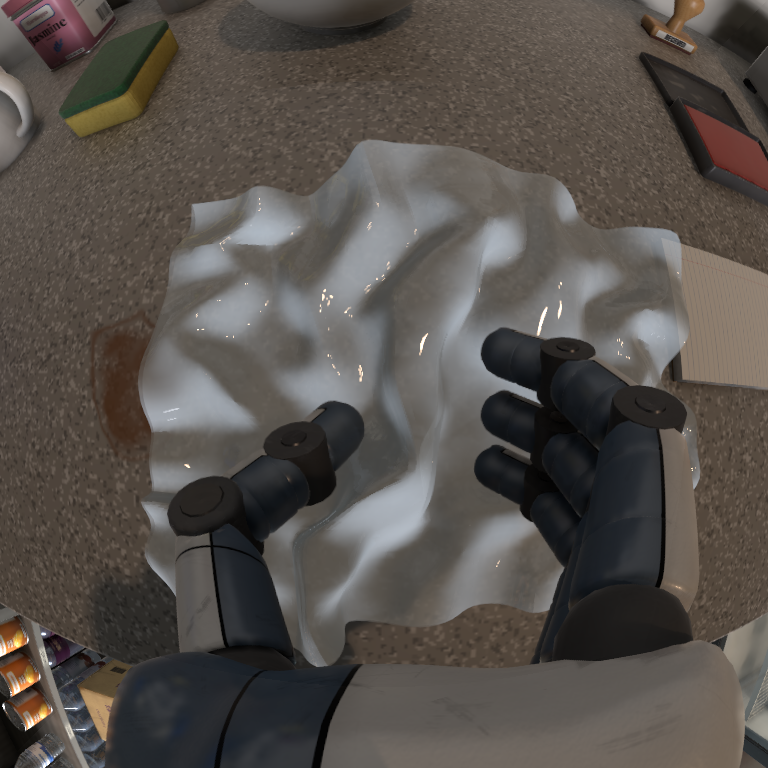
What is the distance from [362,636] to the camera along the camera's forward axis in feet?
0.452

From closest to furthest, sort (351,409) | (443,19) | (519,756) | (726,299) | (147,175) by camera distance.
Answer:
(519,756)
(351,409)
(726,299)
(147,175)
(443,19)

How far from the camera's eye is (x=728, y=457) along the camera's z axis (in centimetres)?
14.7

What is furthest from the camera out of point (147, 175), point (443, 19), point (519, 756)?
point (443, 19)

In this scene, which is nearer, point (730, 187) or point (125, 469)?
point (125, 469)

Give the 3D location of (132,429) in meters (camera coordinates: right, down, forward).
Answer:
(-0.116, 0.021, 0.151)

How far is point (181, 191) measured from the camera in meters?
0.170

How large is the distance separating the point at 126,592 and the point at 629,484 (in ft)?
0.671

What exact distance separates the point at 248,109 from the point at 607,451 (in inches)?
9.56

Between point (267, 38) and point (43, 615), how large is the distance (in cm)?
40.9

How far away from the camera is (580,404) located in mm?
82

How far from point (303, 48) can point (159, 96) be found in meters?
0.106

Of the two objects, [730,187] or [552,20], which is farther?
[552,20]

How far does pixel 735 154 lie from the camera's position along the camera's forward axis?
0.164m

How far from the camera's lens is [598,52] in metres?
0.193

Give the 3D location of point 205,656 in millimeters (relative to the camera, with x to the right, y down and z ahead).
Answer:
(-24, 37, 39)

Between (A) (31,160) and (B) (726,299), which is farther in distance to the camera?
(A) (31,160)

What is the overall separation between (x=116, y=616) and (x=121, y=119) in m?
0.305

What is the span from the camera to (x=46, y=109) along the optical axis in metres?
0.194

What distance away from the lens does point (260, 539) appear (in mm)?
96

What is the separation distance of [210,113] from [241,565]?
0.797 feet

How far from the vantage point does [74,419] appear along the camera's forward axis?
0.497ft

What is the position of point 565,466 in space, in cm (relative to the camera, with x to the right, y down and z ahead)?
(4.9, 2.2, 9.4)
